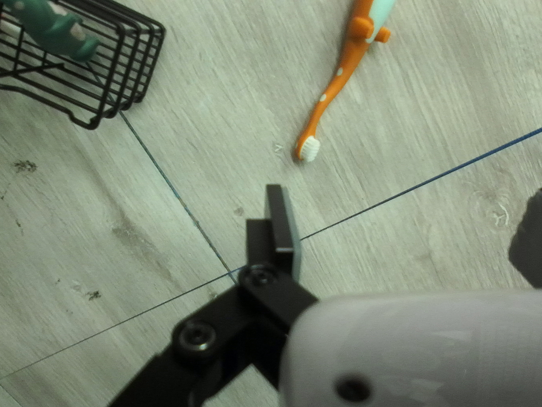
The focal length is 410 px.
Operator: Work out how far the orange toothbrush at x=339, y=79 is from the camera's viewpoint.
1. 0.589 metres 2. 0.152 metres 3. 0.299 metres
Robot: 3. 0.299 metres
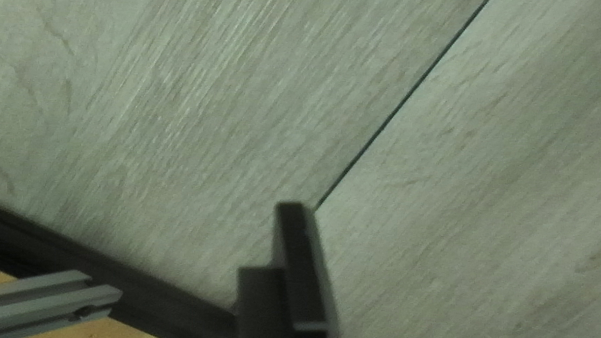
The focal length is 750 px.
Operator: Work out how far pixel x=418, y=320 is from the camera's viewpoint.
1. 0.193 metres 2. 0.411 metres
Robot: 2. 0.411 metres
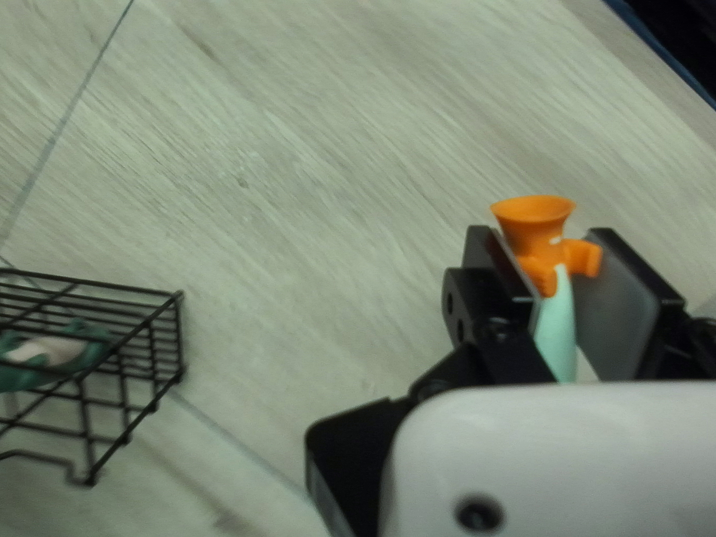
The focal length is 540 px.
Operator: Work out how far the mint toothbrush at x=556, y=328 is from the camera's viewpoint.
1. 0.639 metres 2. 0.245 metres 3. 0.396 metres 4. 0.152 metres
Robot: 4. 0.152 metres
